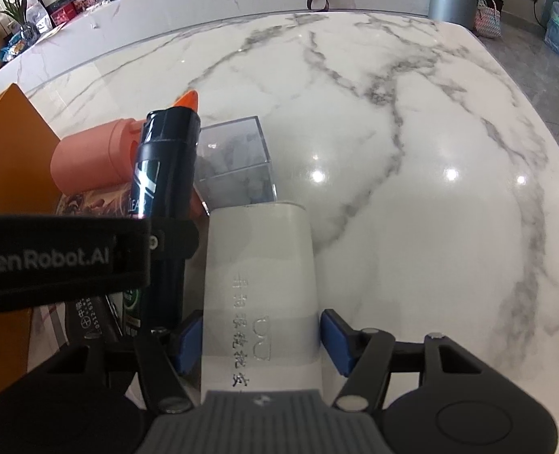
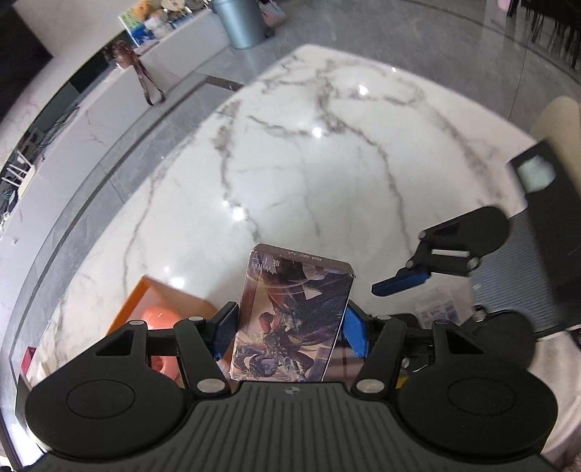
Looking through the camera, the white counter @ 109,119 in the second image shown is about 1.137 metres away.
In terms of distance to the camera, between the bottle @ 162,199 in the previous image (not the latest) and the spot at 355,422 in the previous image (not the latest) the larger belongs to the bottle @ 162,199 in the previous image (not the latest).
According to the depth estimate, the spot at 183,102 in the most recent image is 1.212 metres from the camera.
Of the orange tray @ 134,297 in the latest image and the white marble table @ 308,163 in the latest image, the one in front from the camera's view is the orange tray.
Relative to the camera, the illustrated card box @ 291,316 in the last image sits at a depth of 0.129 metres.
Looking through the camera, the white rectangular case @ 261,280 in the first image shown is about 0.134 metres away.
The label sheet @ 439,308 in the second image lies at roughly 0.255 metres from the camera.
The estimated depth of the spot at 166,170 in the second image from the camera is 0.433 metres.
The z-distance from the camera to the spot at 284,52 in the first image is 0.305 metres.
